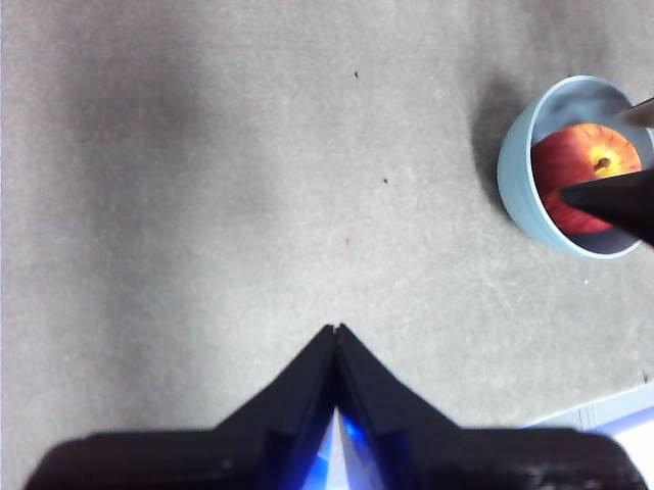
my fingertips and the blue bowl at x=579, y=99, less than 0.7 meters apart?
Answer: yes
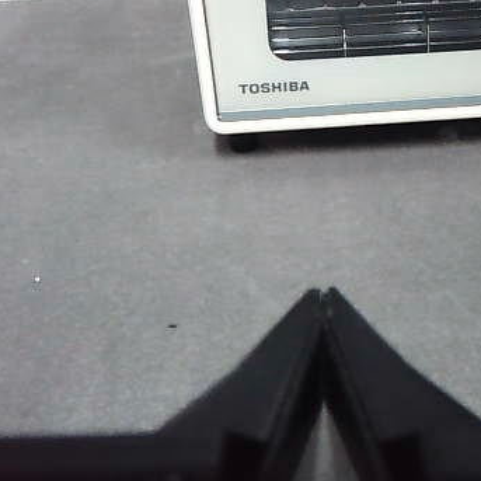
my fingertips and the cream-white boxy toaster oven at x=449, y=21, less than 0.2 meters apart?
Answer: no
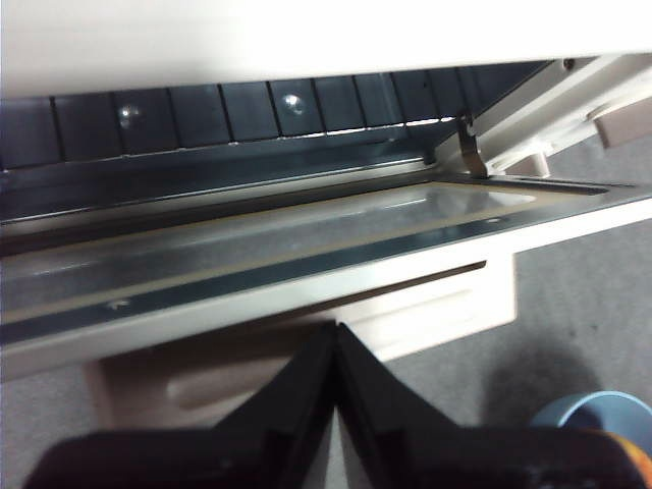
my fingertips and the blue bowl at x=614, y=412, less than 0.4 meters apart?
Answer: yes
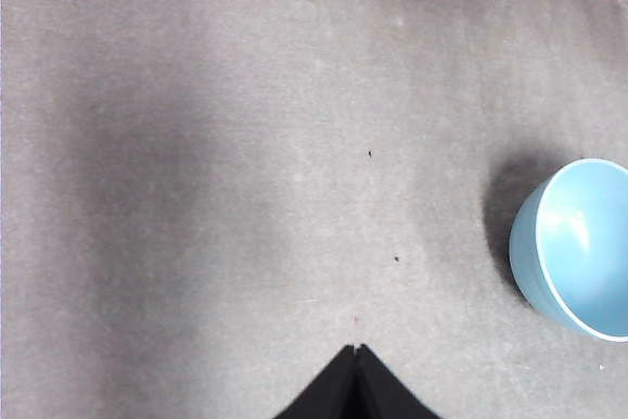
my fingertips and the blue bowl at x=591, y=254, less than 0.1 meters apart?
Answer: no
